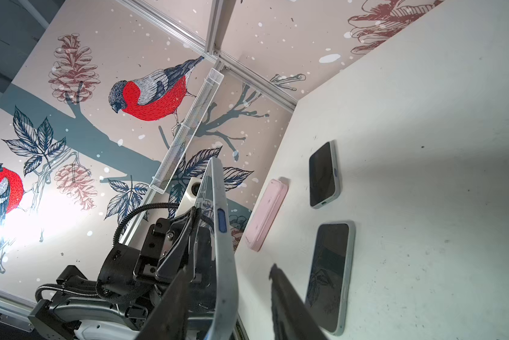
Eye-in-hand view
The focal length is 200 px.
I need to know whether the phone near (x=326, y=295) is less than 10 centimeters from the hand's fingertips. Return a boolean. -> false
